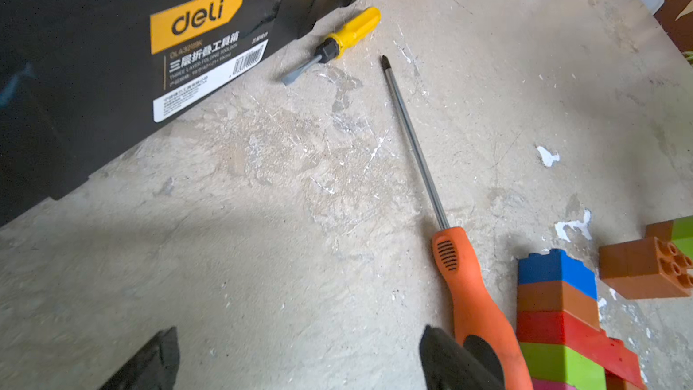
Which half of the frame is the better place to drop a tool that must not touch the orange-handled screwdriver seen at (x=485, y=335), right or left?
left
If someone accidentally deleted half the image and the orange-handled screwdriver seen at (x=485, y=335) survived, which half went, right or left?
left
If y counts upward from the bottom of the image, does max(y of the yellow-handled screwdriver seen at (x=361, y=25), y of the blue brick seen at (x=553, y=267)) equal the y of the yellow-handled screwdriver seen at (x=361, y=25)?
yes
